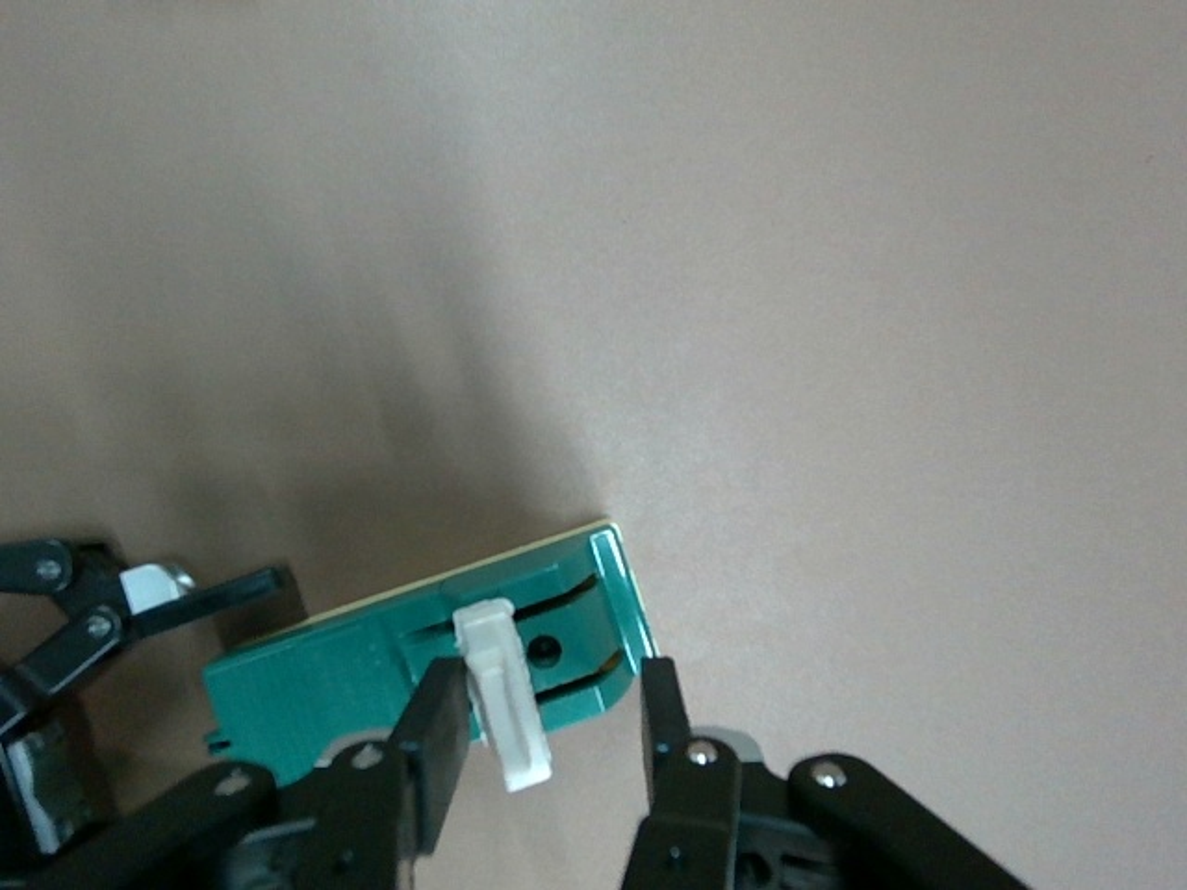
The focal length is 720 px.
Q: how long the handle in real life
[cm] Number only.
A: 4.2
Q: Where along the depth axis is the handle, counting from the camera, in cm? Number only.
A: 15.2
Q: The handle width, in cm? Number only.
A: 1.3
